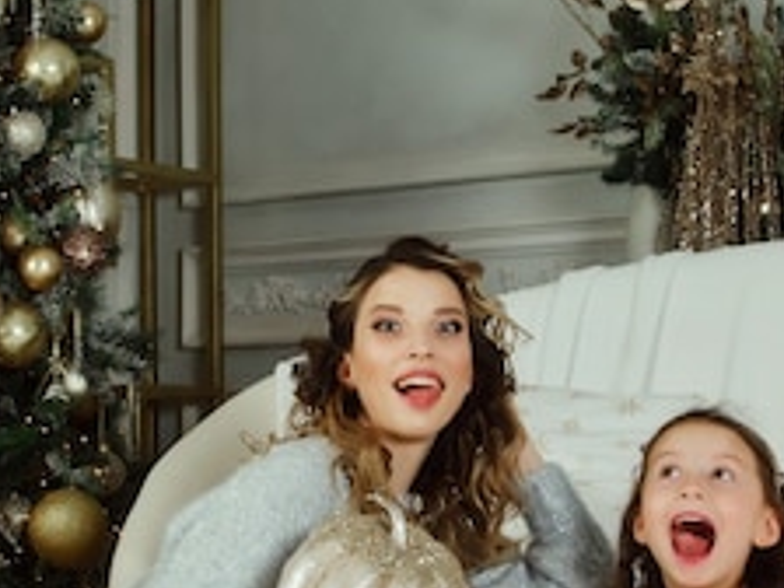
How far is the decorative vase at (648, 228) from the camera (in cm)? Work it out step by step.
Edge pixels: (646, 185), (642, 260)
Actual span ~ 14.4 cm
Span in the image = sqrt((646 - 642)**2 + (260 - 185)**2) = 75 px
Focal length ~ 2010 px
Distance = focal length * actual span / span in the image = 2010 * 14.4 / 75 = 385.9 cm
